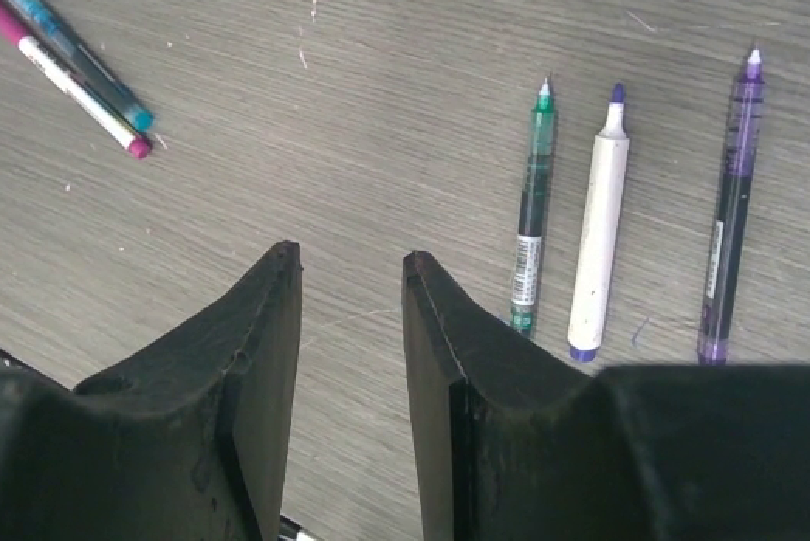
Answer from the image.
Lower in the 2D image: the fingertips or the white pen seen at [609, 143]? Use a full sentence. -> The fingertips are lower in the 2D image.
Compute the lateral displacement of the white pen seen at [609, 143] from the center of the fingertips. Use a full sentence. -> Measured left/right from the fingertips, the white pen seen at [609, 143] sits 9.7cm to the right.
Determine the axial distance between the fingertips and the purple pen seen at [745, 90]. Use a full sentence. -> Measured along the approach axis, the fingertips are short of the purple pen seen at [745, 90] by 9.3cm.
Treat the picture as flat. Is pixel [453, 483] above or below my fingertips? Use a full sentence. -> In the picture, pixel [453, 483] is below the fingertips.
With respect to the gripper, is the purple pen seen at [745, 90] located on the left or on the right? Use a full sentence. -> Relative to the end effector, the purple pen seen at [745, 90] falls on the right.
